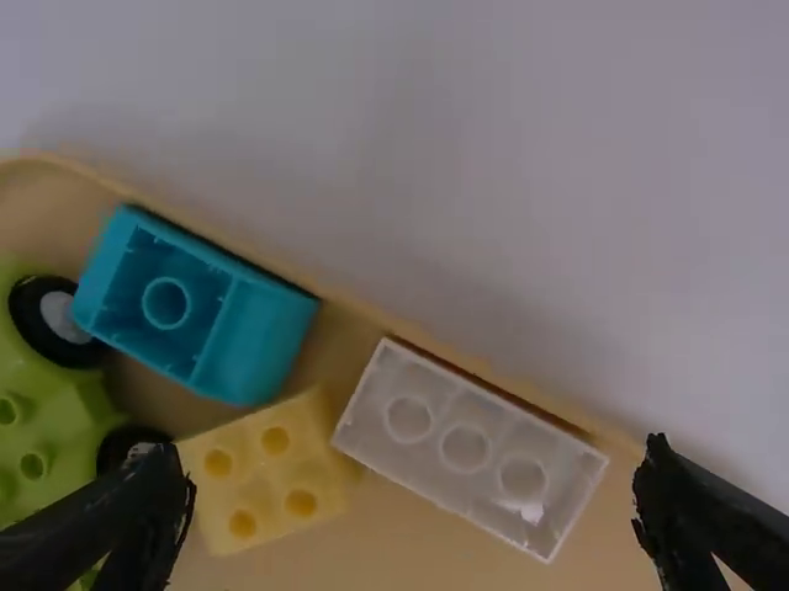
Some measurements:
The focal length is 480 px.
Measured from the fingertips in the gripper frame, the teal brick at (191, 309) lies 53 millimeters to the left, 18 millimeters up and 36 millimeters forward.
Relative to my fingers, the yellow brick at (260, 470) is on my left.
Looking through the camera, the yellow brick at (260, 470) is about 120 millimeters away.
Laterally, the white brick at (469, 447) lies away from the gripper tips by 16 millimeters to the right.
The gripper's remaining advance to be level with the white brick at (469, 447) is 24 millimeters.
